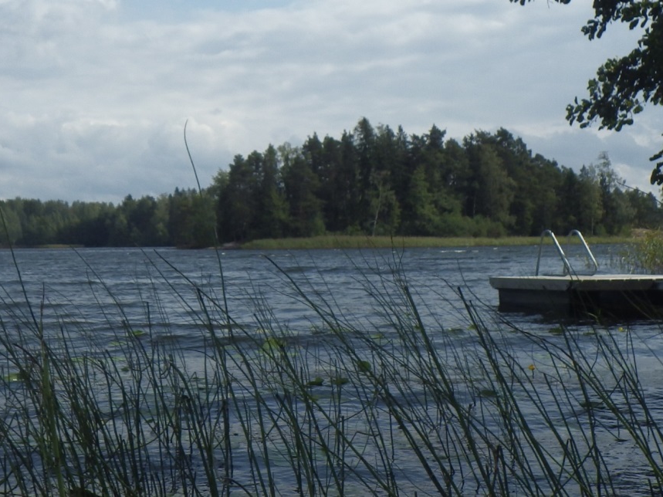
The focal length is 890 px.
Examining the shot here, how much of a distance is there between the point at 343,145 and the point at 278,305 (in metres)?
53.7

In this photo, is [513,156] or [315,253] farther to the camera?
[513,156]

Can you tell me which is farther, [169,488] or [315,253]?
[315,253]

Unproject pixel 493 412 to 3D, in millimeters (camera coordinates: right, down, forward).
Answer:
(900, 910, 4934)

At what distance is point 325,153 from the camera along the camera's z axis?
203 ft

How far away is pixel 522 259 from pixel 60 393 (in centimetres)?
2868

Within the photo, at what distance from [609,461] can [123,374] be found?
3.88 meters

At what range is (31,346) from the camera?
6.37 m

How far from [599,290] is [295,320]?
148 inches

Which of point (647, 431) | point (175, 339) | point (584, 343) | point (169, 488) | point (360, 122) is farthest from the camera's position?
point (360, 122)

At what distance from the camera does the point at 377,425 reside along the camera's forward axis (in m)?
3.24

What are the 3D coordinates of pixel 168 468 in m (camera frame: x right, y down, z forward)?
(-0.77, 1.04, 4.21)

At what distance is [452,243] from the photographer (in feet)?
157

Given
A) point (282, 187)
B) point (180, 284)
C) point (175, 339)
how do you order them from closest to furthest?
point (175, 339) < point (180, 284) < point (282, 187)

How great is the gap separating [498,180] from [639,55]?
2180 inches

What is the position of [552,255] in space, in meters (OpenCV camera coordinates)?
(9.03, 0.30, 36.32)

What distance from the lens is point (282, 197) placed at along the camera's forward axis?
3378 cm

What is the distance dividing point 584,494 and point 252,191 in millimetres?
38019

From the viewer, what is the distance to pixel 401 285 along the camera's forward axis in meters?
3.08

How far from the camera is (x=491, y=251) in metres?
47.2

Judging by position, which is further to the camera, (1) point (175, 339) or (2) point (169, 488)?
(1) point (175, 339)

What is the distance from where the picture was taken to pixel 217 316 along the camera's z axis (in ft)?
32.7

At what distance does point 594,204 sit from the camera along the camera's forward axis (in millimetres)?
9338
